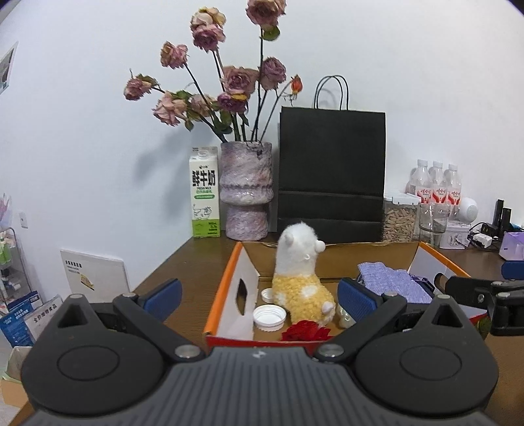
Operator: If the photo were flipped upside down, which of the plush or the vase would end up nearer the top edge?
A. the plush
B. the vase
Robot: A. the plush
Operator: If the plush were put where the vase is and the vase where the plush is, would the vase be moving toward the camera?
A. yes
B. no
Robot: A. yes
